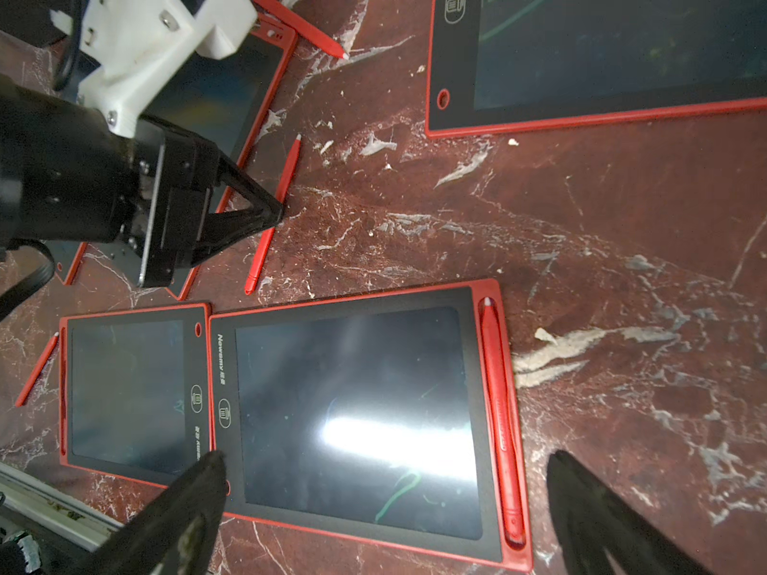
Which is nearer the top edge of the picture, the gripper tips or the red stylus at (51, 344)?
the red stylus at (51, 344)

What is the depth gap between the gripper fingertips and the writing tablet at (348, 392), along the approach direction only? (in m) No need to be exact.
0.10

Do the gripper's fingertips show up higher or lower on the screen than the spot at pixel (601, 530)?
higher

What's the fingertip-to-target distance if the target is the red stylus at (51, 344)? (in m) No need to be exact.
0.45

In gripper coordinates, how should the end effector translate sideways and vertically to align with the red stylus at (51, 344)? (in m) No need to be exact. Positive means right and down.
[-0.37, 0.13]

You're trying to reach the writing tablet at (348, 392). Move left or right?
left

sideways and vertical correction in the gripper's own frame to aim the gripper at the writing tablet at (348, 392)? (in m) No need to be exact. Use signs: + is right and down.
[-0.02, 0.07]

